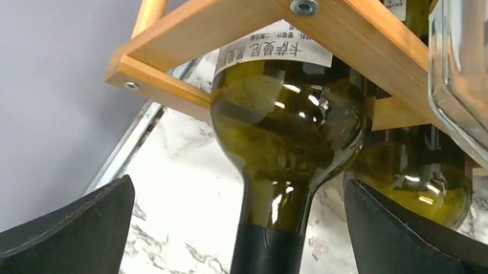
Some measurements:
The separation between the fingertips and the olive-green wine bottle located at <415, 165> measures 0.11 meters.
